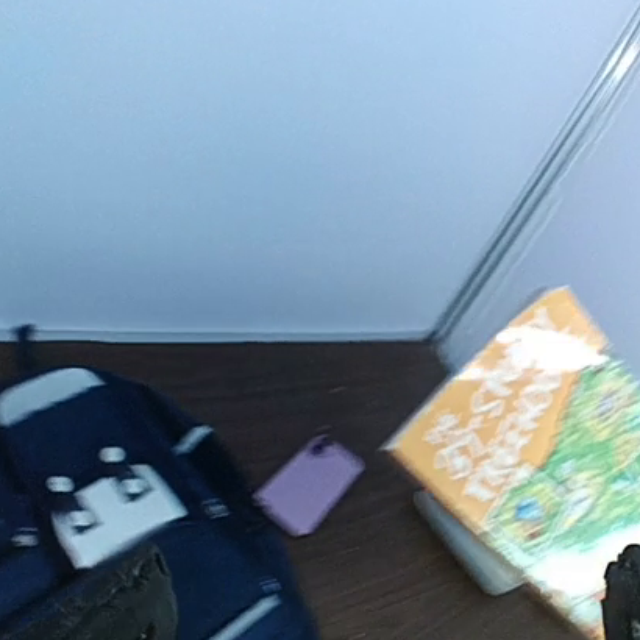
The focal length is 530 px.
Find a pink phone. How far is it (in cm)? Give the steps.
Position in the image: (314, 480)
Opposite edges: (289, 462), (333, 506)
Apparent size = sqrt((333 - 289)**2 + (506 - 462)**2) = 62 px
Real size ~ 7.1 cm
Distance from the camera = focal length * real size / apparent size = 530 * 7.1 / 62 = 60.7 cm
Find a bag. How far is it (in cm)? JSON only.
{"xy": [16, 487], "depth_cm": 33.7}
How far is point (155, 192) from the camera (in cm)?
53.9
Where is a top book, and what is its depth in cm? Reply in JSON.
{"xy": [544, 445], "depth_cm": 26.3}
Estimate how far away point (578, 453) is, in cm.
26.5
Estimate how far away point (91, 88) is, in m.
0.424
